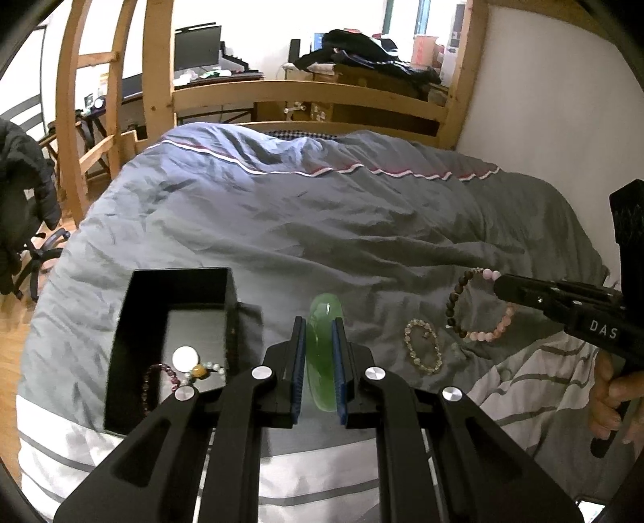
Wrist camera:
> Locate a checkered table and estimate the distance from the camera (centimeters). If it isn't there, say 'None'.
None
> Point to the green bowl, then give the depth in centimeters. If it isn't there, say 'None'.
None
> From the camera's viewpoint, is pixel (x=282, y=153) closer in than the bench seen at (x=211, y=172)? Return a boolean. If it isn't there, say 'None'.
None
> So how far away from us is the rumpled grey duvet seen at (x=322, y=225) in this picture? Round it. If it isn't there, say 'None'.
36 cm
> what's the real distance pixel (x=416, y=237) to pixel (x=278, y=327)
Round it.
26 cm
